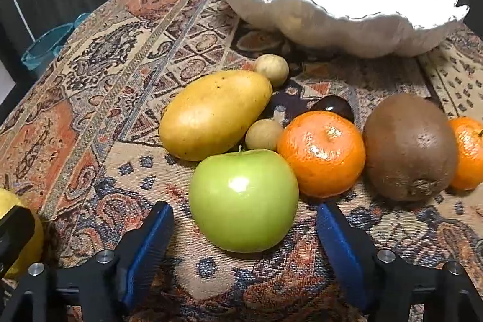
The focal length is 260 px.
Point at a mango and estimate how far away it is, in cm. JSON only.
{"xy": [214, 114], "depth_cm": 13.6}
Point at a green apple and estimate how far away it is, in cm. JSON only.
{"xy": [244, 200], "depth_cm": 9.8}
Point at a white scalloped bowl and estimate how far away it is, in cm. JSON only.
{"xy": [324, 15], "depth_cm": 14.7}
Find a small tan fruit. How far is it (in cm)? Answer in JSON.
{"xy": [264, 135], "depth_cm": 14.2}
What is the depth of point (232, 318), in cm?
9.9
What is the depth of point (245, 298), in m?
0.105
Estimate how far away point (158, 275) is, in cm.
11.1
